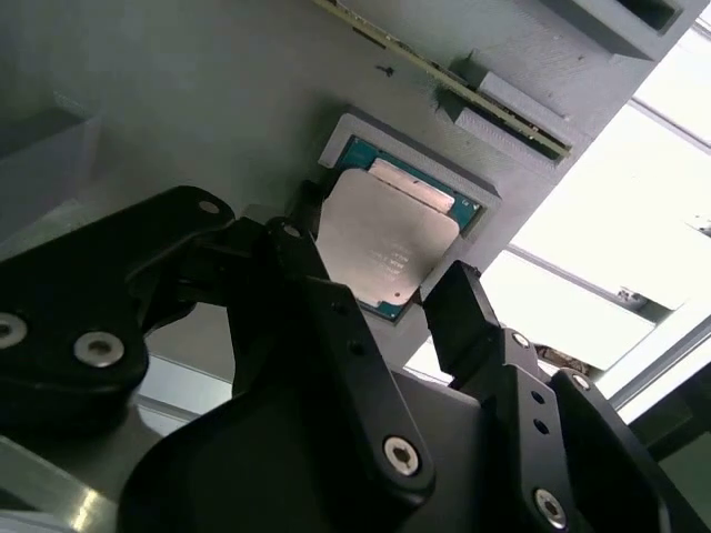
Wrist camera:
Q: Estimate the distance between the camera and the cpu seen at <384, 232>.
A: About 14.2 centimetres.
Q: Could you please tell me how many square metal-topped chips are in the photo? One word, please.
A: One
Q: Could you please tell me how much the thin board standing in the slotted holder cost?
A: I'm sorry, but the photo doesn't show what the board cost, so I can't tell.
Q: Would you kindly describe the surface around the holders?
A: It is a plain, smooth grey surface.
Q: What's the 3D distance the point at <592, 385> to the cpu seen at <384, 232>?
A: About 7.3 centimetres.
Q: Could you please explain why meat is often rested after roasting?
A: Resting lets the juices settle back through the meat, so less is lost when it is carved.
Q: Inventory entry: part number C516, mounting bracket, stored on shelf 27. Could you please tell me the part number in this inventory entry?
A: The part number is C516.
